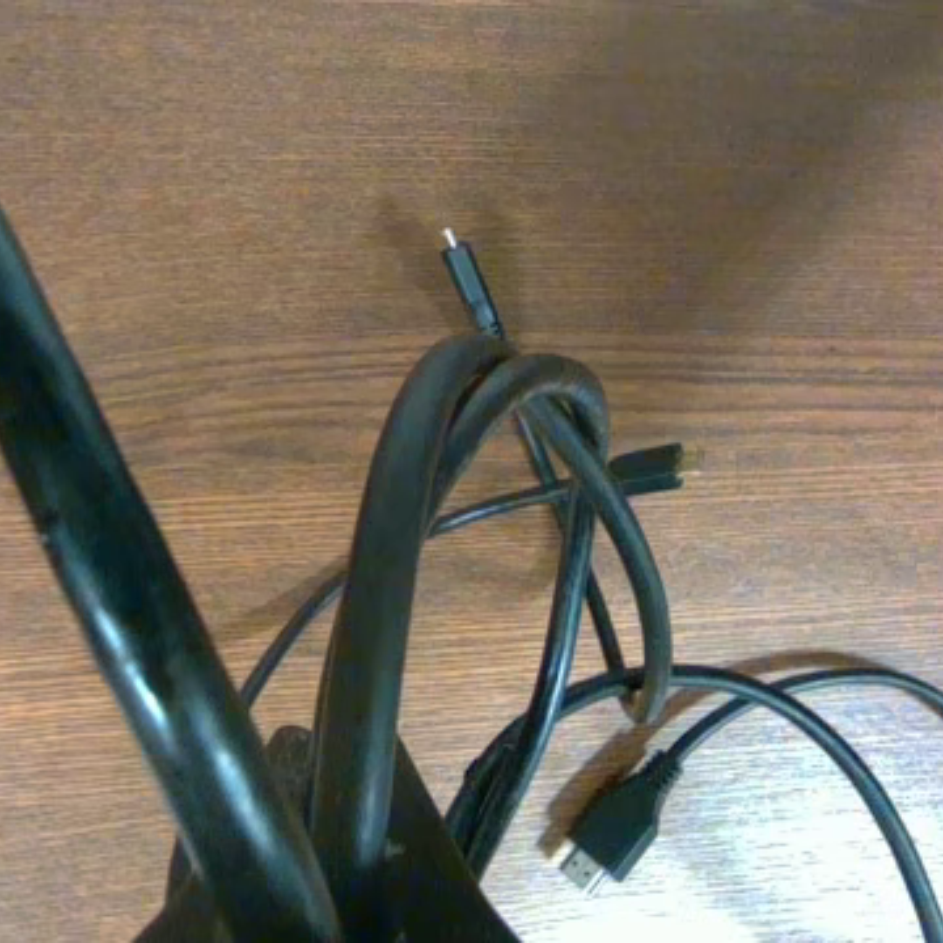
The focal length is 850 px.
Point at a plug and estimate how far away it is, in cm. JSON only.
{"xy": [616, 829], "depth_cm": 27.9}
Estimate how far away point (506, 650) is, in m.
0.288
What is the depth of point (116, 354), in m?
0.281
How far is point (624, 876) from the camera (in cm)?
27.8
